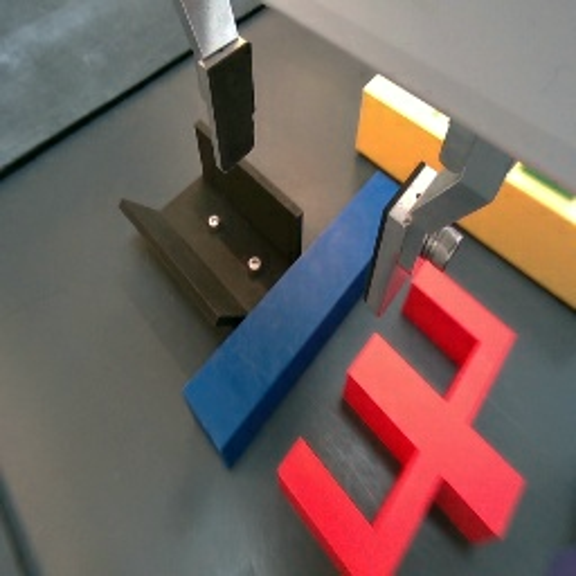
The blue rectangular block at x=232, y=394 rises four centimetres from the table.
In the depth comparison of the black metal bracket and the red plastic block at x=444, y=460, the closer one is the red plastic block.
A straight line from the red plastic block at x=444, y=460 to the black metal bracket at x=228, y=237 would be twenty centimetres long.
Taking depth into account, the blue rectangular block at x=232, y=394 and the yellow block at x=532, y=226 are twenty-four centimetres apart.
